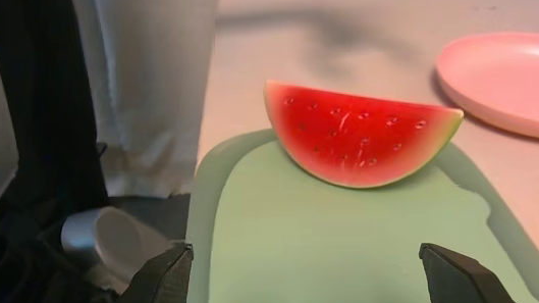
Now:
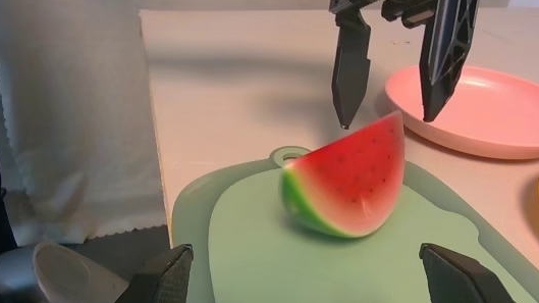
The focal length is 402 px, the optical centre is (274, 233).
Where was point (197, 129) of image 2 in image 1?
[240, 94]
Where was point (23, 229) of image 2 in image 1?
[119, 181]
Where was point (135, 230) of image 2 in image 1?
hidden
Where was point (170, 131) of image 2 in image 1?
[216, 95]
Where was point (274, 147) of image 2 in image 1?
hidden
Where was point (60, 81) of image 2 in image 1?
[155, 46]
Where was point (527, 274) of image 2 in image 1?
[528, 262]
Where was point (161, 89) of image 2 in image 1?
[219, 56]
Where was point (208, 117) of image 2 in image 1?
[254, 84]
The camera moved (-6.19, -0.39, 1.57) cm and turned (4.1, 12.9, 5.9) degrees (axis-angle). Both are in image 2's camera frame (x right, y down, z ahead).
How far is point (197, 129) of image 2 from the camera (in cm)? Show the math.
Match in image 1: (240, 94)
Lens distortion: small
Without the rotation = (240, 94) rotated by (-4.1, -12.9, -5.9) degrees = (134, 129)
Parallax in x = 134 − 197 = -63 px
Pixels from centre = 134 − 274 = -140 px
Depth = (focal length × move right − pixels from centre × move ahead) ÷ parallax = (402 × (-6.19) − (-140) × 1.57) ÷ (-63) = (-2488.38 − (-219.8)) ÷ (-63) = -2268.58 ÷ (-63) = 36.0 cm
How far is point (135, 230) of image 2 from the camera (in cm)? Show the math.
Match in image 1: hidden, so can't triangulate
Depth ≈ 116.9 cm
